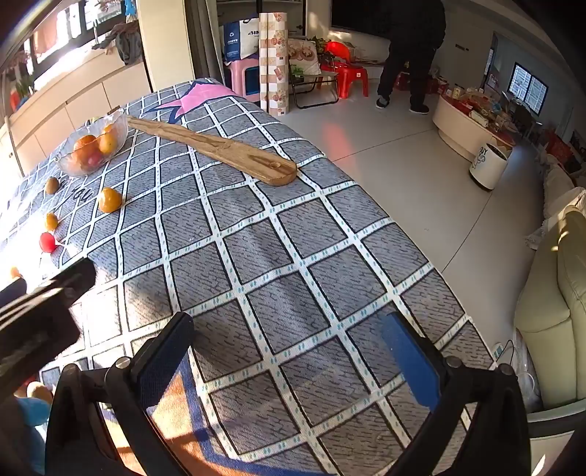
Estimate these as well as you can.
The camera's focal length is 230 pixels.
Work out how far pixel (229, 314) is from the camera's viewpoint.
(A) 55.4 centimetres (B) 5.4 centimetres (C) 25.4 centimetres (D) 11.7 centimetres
D
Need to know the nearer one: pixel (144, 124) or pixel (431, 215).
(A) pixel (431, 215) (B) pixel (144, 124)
B
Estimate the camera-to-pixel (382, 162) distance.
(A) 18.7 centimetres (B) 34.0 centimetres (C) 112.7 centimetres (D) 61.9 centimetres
C
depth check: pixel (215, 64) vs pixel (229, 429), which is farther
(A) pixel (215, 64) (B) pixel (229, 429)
A
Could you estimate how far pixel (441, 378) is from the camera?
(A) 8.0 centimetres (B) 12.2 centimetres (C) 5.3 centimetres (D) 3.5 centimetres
C
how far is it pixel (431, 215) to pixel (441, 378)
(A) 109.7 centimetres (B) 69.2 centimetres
A
